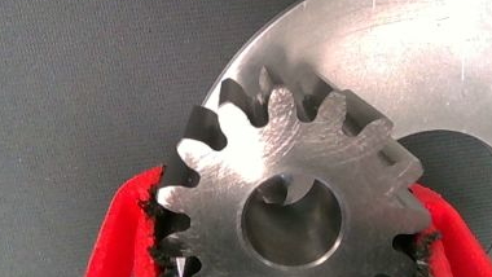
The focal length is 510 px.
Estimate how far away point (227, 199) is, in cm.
7.6
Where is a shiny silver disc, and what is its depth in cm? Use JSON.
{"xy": [438, 40], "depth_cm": 12.2}
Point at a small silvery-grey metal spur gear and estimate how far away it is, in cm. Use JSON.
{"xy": [301, 202], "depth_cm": 9.4}
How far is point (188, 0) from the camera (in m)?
0.12
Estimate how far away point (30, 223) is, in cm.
12.9
